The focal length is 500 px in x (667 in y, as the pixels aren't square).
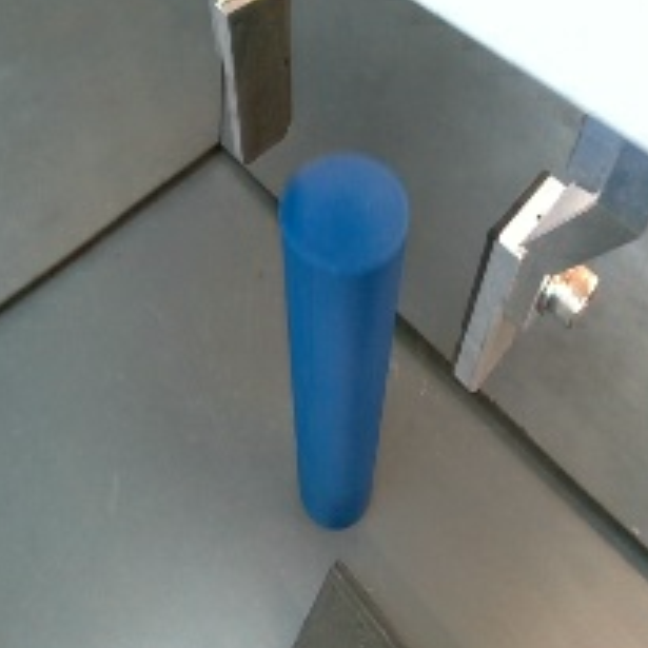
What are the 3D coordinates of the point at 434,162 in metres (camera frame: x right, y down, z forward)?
(0.068, -0.075, 0.306)

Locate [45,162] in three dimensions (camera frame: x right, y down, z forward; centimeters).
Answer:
(-18.8, -8.2, 33.4)

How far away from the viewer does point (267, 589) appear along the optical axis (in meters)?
0.247

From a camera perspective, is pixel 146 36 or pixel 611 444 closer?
pixel 611 444

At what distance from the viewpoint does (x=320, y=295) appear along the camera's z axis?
150 millimetres

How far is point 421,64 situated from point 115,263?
230 mm

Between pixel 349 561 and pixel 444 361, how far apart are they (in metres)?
0.113

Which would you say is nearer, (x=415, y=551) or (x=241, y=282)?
(x=415, y=551)

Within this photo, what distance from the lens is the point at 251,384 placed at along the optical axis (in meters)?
0.304

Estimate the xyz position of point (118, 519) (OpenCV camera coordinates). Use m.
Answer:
(-0.110, 0.079, 0.263)

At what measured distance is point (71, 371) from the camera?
307 mm

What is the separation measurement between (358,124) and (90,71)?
0.626ft

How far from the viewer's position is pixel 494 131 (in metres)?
0.289

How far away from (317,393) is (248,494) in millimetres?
108

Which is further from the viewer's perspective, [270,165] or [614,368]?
[270,165]

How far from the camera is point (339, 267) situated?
14.3cm

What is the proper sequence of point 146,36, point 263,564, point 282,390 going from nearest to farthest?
point 263,564
point 282,390
point 146,36

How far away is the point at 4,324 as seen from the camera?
0.324 metres

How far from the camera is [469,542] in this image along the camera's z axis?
25.8 centimetres

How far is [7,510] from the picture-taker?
26.5 cm

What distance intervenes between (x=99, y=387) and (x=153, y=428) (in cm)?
4.3

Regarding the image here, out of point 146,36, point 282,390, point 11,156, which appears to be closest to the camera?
point 282,390
